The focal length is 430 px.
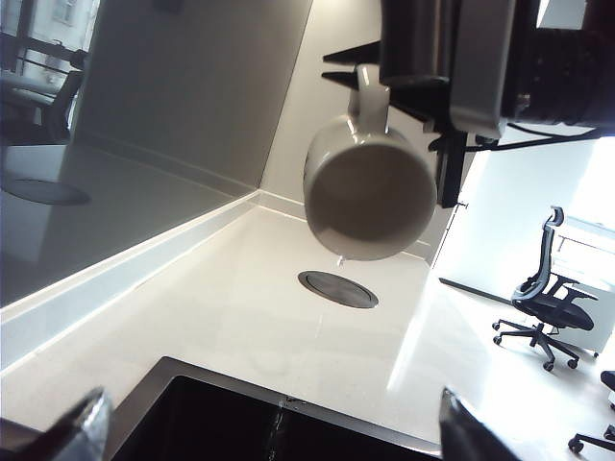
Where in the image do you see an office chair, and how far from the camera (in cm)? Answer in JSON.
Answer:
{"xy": [543, 302], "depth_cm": 309.0}

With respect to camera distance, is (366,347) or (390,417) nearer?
(390,417)

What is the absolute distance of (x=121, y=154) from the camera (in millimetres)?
500

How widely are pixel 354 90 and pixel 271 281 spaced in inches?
21.40

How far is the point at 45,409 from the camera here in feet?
1.164

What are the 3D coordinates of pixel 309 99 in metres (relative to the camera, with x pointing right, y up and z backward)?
(-0.017, 0.393, -1.293)

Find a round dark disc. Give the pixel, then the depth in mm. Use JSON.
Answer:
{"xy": [336, 288], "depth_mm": 854}

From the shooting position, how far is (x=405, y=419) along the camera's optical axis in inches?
19.57

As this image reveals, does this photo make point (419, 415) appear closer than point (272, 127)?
Yes

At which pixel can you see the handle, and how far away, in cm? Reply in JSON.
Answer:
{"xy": [370, 89], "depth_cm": 27.8}

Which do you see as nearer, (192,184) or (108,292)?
(108,292)

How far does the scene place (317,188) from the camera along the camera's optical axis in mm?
297

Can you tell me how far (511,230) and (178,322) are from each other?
3.697 meters

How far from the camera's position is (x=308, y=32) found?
4.103ft

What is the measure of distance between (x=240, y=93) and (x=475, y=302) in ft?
10.954

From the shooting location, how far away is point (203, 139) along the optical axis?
74.2cm

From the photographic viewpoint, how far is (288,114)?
130.7cm

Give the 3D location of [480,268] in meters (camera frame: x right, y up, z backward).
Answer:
(1.449, -0.322, -3.835)

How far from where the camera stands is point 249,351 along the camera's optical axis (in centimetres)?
53.6

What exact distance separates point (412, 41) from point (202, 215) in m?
0.777
